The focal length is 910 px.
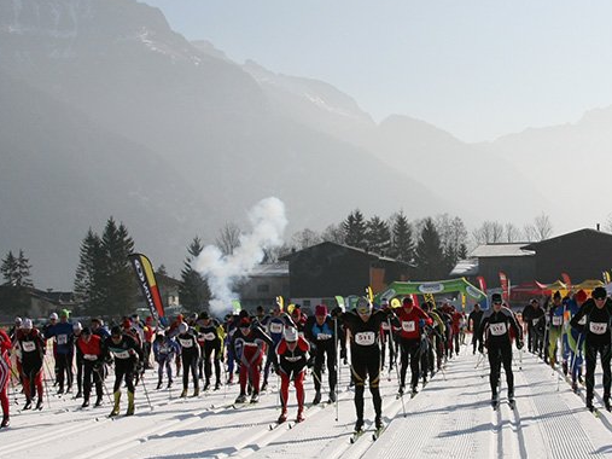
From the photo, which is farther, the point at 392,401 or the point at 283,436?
the point at 392,401

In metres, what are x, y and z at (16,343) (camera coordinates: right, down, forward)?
(-5.51, 2.19, 17.91)

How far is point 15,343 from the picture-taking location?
18.2 meters

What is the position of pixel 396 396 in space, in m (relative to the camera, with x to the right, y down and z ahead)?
(1.84, 3.38, 18.29)

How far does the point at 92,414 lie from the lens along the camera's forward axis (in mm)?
17275

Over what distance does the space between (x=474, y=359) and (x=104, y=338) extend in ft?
57.8

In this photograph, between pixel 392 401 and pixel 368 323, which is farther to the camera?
pixel 392 401

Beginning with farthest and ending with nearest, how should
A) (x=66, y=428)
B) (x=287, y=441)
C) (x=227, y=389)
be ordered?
(x=227, y=389) → (x=66, y=428) → (x=287, y=441)

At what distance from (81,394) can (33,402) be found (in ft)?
3.94

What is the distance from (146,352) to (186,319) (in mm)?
3284

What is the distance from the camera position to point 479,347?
17360mm

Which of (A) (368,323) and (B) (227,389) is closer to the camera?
(A) (368,323)

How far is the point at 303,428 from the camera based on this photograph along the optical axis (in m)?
13.8

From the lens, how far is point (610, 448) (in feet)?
33.8

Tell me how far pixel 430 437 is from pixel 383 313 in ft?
8.01

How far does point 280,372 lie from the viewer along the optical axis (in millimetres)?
15286

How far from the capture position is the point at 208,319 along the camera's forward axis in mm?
22221

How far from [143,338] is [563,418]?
15.7 meters

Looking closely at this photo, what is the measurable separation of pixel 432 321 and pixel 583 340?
9941mm

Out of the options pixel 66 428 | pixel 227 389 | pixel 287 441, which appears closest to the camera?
pixel 287 441

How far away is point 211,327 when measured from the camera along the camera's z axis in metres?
22.1

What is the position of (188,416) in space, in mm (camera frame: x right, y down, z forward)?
(-2060, 3321, 16373)

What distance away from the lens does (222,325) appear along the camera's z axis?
24.7 m
